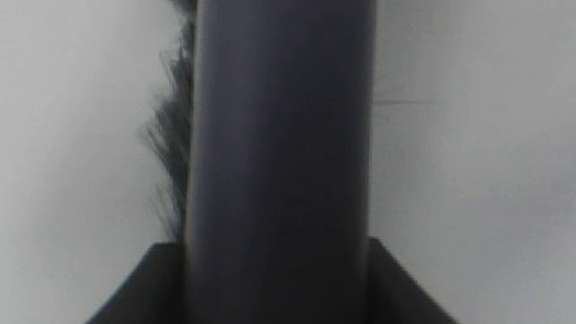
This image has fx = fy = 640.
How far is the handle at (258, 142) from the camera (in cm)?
10.9
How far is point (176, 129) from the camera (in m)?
0.186
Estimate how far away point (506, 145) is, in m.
0.205
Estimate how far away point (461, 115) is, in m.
0.201
